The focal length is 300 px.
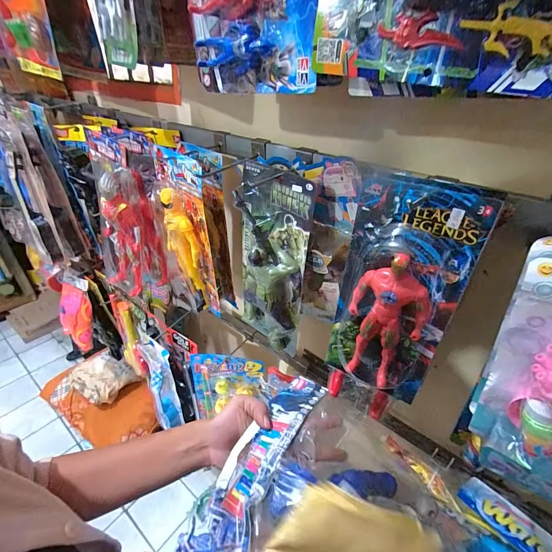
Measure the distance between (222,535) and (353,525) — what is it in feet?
0.403

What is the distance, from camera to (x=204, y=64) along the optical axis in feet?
1.348

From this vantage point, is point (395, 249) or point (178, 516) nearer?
point (395, 249)

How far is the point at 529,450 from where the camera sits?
0.327 m

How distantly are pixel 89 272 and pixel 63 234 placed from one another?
0.148 m

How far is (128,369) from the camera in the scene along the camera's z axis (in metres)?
1.359

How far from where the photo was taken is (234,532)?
11.52 inches

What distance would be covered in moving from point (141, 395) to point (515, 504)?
132.2 centimetres

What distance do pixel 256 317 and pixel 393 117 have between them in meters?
0.449

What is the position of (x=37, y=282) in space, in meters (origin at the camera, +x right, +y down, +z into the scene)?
(-1.480, 0.042, 1.890)

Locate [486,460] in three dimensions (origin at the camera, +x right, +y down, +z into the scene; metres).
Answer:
(0.253, 0.221, 0.365)

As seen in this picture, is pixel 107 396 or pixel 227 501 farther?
pixel 107 396

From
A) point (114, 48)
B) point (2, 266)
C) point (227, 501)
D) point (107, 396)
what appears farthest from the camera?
point (2, 266)

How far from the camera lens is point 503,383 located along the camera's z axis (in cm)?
35.8

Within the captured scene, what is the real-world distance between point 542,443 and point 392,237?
26.2 cm

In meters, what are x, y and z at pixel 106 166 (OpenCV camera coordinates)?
(-0.425, -0.275, 0.763)

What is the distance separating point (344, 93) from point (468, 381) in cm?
53.7

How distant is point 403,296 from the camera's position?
38.0 cm

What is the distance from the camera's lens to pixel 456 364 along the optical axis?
1.805 ft

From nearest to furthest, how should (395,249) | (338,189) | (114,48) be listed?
(395,249), (338,189), (114,48)

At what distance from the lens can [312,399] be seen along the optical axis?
1.240ft

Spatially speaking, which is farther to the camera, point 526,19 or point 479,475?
point 479,475

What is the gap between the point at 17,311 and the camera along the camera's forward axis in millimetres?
1873
